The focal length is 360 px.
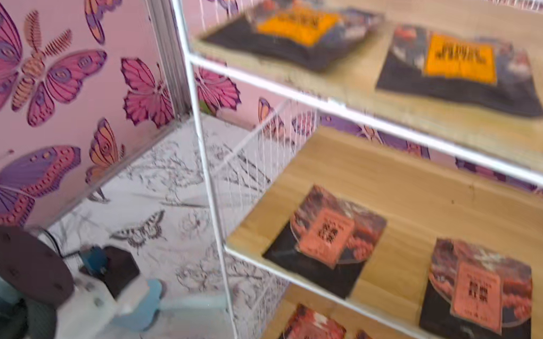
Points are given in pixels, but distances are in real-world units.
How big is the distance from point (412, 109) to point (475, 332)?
7.02 inches

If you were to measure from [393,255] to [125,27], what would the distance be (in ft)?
2.241

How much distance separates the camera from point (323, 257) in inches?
11.67

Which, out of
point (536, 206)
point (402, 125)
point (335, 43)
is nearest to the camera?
point (402, 125)

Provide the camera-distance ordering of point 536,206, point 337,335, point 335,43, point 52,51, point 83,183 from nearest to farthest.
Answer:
point 335,43, point 536,206, point 337,335, point 52,51, point 83,183

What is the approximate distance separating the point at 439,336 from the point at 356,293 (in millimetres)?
66

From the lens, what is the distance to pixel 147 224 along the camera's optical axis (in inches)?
26.45

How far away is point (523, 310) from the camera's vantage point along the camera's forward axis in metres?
0.246

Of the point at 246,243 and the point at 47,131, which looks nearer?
the point at 246,243

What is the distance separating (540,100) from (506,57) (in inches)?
1.62

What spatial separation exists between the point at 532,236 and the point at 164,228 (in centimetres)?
55.8

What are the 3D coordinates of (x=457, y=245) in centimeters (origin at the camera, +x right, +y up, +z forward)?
(16.5, -6.3, 29.2)

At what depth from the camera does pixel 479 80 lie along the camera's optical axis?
0.557 ft

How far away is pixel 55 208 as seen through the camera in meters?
0.764

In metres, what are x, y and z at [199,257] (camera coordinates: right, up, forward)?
(-0.110, -0.135, 0.616)

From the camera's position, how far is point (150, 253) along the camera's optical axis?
2.058 ft

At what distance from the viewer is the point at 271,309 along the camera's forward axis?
539mm

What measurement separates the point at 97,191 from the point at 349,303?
1.954ft

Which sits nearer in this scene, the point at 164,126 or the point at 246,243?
the point at 246,243

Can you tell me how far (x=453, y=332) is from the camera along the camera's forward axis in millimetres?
239

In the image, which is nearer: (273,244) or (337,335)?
(273,244)

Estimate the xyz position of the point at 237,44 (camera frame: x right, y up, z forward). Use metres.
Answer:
(-0.016, 0.061, 0.196)

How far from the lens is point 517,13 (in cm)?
24.5
